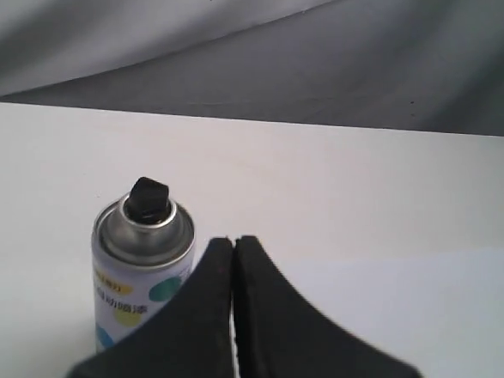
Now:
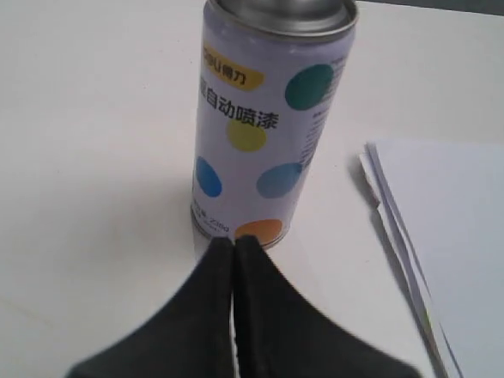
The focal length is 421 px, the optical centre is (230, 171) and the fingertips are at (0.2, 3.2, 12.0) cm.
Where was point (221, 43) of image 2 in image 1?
[104, 268]
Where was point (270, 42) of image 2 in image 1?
[136, 271]
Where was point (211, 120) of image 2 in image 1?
[102, 305]
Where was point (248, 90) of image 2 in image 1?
[123, 295]
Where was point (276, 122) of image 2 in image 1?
[146, 310]
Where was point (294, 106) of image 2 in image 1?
[156, 300]
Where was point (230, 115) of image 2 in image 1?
[114, 306]
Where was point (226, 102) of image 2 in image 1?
[110, 298]
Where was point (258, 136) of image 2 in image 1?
[135, 318]
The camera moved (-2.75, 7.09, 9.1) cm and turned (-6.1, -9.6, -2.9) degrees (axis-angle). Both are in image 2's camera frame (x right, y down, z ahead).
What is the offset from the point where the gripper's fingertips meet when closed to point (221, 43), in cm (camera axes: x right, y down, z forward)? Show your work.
Match in image 1: (104, 268)
Lens distortion: small
With the camera's turn undone = (104, 268) rotated by (6.1, 9.6, 2.9) degrees = (176, 215)
Parallax in y = 215 − 43 = 172 px
Pixels from centre = 215 − 171 = 44 px
Depth = (focal length × move down − pixels from centre × move ahead) / parallax = (421 × 7.09 − 44 × 9.1) / 172 = (2984.89 − 400.4) / 172 = 2584.49 / 172 = 15.0 cm
Right of the camera = (x − centre x) × depth / focal length = (221 − 230) × 15.0 / 421 = -0.3 cm
Down from the camera = (y − centre y) × depth / focal length = (43 − 171) × 15.0 / 421 = -4.6 cm
From the fingertips = (right, down, depth) − fingertips = (-0.3, -4.6, 15.0) − (0.2, 3.2, 12.0) = (-0.5, -7.8, 3.0) cm
Would the fingertips close on that exact spot? no
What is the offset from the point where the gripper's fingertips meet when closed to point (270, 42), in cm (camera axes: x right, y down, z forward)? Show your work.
Match in image 1: (136, 271)
Lens distortion: small
With the camera's turn undone = (136, 271) rotated by (6.1, 9.6, 2.9) degrees = (206, 220)
Parallax in y = 220 − 42 = 178 px
Pixels from centre = 220 − 171 = 49 px
Depth = (focal length × move down − pixels from centre × move ahead) / parallax = (421 × 7.09 − 49 × 9.1) / 178 = (2984.89 − 445.9) / 178 = 2538.99 / 178 = 14.3 cm
Right of the camera = (x − centre x) × depth / focal length = (270 − 230) × 14.3 / 421 = 1.4 cm
Down from the camera = (y − centre y) × depth / focal length = (42 − 171) × 14.3 / 421 = -4.4 cm
From the fingertips = (right, down, depth) − fingertips = (1.4, -4.4, 14.3) − (0.2, 3.2, 12.0) = (1.2, -7.6, 2.3) cm
Would the fingertips close on that exact spot? no
